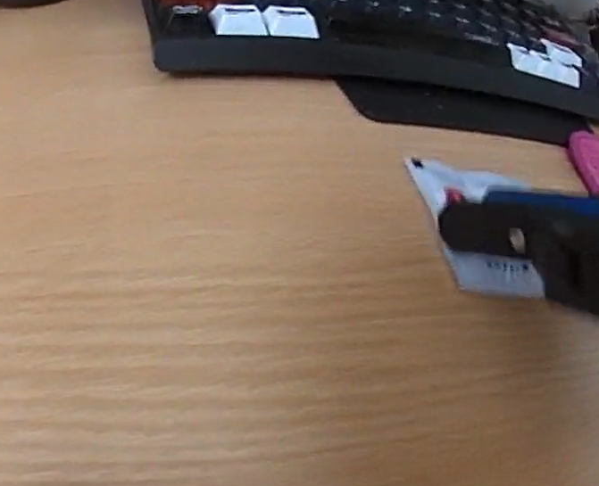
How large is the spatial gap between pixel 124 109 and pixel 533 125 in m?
0.211

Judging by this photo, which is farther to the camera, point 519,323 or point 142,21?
point 142,21

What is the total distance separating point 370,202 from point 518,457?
0.102m

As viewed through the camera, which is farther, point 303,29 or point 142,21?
point 142,21

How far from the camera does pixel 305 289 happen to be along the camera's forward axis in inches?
6.71

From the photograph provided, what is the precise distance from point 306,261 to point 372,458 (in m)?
0.066

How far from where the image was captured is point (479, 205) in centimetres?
16.8

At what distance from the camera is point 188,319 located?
0.503ft

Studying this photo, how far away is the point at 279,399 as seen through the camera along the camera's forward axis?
144 millimetres

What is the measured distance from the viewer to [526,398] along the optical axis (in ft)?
0.545

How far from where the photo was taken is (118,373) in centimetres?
13.7

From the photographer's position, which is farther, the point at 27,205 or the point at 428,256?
the point at 428,256

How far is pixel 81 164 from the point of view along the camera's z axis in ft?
0.611

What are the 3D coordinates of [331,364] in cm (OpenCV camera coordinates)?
(1.0, 3.4, 15.5)

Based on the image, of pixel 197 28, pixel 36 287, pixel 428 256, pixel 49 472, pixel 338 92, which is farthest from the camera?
pixel 338 92

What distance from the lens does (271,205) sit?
0.191 m

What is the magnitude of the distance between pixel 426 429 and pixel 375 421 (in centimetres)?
1.6

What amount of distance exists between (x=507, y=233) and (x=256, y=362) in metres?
0.084

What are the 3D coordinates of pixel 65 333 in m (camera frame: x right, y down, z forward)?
(-0.065, 0.024, 0.141)

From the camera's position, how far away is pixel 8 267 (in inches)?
5.94

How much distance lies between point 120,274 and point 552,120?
25.9 centimetres

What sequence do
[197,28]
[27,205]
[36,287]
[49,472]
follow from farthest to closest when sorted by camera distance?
[197,28] > [27,205] > [36,287] > [49,472]

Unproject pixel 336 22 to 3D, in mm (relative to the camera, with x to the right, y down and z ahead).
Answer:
(22, -106, 249)
